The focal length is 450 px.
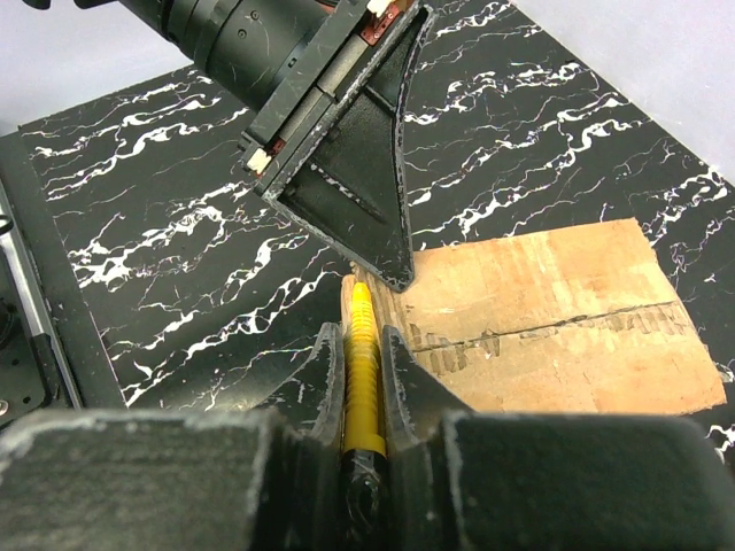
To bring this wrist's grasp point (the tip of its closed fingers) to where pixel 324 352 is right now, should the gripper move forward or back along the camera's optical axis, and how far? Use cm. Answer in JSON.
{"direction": "back", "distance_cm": 3.3}

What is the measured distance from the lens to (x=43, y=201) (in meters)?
0.50

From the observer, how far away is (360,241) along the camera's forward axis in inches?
8.20

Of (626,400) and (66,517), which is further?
(626,400)

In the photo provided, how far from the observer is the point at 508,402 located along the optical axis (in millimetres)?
198

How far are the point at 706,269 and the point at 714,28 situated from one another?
0.874ft

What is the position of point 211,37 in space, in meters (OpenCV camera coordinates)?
(-0.066, -0.100, 0.183)

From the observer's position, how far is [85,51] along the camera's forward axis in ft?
1.84

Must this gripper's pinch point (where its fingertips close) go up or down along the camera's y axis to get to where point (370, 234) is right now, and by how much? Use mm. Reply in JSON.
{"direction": "up", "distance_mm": 40}

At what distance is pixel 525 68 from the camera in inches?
24.63

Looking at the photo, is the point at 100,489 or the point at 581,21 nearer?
the point at 100,489

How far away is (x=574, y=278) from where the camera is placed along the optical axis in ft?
0.75

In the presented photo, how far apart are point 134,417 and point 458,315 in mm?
192

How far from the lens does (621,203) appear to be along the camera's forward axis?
524 mm

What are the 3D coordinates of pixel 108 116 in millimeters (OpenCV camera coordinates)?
(-329, -205, 556)

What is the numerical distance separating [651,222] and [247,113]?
1.654 feet

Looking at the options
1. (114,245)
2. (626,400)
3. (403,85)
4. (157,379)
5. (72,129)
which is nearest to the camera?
(403,85)

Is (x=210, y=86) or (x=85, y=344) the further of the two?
(x=210, y=86)

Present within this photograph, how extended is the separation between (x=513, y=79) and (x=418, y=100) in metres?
0.14

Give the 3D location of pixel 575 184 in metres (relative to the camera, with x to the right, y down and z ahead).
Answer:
(0.244, -0.115, 0.535)

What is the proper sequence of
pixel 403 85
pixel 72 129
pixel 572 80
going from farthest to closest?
1. pixel 572 80
2. pixel 72 129
3. pixel 403 85

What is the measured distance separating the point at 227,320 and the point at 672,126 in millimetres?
599

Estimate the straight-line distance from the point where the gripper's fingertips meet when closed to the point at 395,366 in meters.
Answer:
0.05

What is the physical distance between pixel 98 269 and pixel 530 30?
0.66 metres

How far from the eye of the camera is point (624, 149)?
56.3 centimetres

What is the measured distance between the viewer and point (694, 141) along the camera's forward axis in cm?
56.4

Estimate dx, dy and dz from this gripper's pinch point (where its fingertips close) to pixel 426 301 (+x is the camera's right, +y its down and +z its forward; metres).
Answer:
(0.028, -0.009, 0.070)
